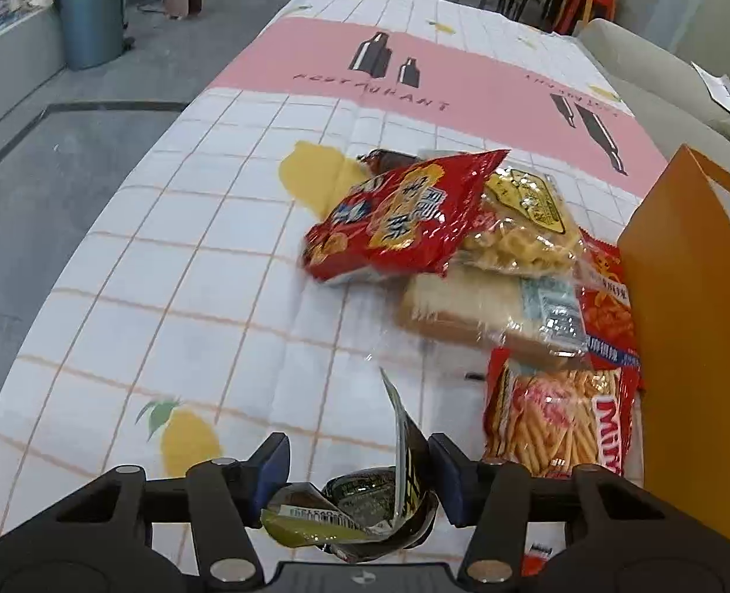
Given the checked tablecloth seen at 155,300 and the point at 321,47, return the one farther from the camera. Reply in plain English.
It's the point at 321,47.
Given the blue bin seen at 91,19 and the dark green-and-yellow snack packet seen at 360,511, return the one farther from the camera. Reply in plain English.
It's the blue bin.
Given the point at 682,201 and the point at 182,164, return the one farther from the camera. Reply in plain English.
It's the point at 182,164.
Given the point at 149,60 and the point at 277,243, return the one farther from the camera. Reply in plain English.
It's the point at 149,60.
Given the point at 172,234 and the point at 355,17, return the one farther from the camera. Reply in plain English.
It's the point at 355,17.
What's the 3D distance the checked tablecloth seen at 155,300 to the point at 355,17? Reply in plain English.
approx 60.2 centimetres
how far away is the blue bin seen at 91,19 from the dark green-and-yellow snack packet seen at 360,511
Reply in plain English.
Somewhere around 179.6 centimetres.
